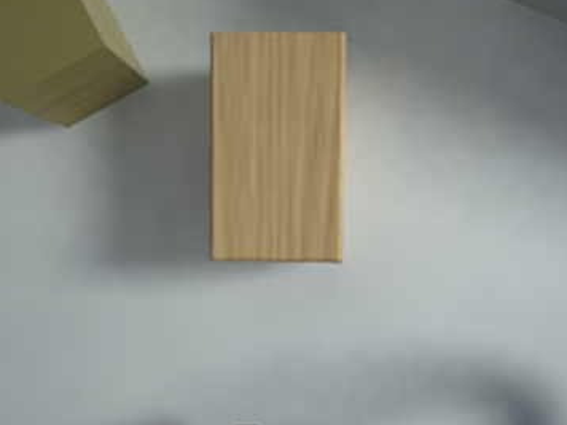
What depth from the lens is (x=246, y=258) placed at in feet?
0.341

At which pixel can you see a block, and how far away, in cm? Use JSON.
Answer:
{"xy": [277, 147], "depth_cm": 10.4}

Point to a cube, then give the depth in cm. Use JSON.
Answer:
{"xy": [46, 38], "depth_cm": 10.6}

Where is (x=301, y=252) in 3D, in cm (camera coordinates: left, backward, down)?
(-0.4, -10.3, 0.9)

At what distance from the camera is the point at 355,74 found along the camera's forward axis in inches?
5.04

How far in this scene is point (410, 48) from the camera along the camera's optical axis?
12.7 cm

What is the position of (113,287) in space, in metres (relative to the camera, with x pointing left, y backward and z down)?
(0.049, -0.132, 0.022)

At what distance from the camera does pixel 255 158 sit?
4.10 inches

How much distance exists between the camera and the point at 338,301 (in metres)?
0.127

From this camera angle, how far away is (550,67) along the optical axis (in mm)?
124

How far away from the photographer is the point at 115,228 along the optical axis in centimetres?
13.2

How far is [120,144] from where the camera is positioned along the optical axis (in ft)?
0.434
